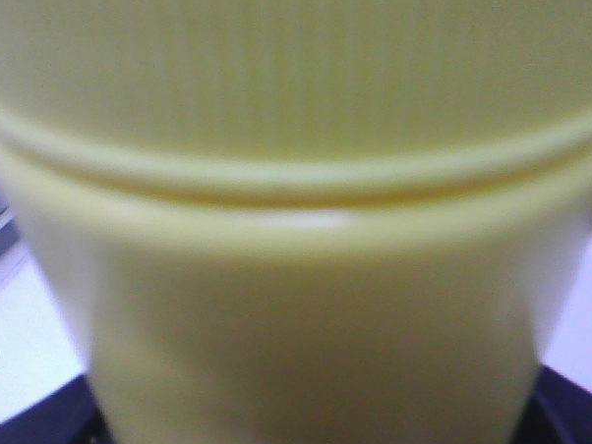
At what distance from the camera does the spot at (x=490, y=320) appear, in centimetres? Around 7 cm
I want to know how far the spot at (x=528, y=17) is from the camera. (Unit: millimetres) Around 69 mm
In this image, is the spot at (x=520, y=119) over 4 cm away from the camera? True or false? True
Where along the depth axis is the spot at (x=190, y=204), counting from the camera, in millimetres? Around 65 mm
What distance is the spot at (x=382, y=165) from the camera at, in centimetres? Around 7 cm
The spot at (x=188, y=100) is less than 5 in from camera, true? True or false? True
